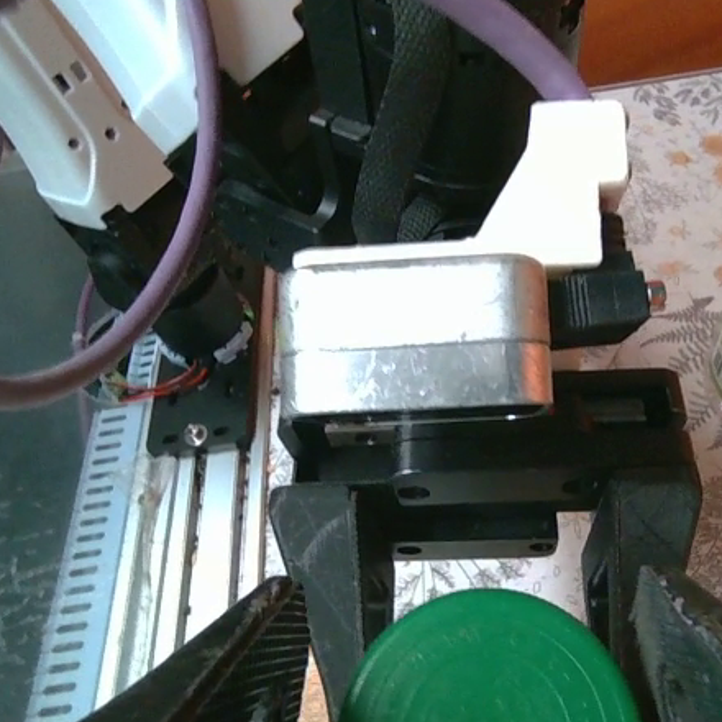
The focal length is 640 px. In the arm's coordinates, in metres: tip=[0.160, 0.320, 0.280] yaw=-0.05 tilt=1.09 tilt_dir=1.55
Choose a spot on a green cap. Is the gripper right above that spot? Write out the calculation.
Green cap: pixel (486, 681)
Going straight down, the gripper lands at: (472, 602)
Error right in the image ~ 0.002 m
Error up in the image ~ -0.014 m
Image right, in the arm's axes = (cos(yaw), sin(yaw)) = (cos(-0.05), sin(-0.05)) = (0.999, -0.050)
Image up, in the arm's axes = (-sin(yaw), cos(yaw)) = (0.050, 0.999)
Move = error right * image right + error up * image up = 0.002 * (0.999, -0.050) + (-0.014) * (0.050, 0.999) = (0.001, -0.014) m
New position = tip + move = (0.160, 0.320) + (0.001, -0.014) = (0.161, 0.306) m
Length of the move = sqrt(0.001**2 + (-0.014)**2) = 0.014 m
Lined up (within 0.02 m)? 0.014 < 0.02, so yes
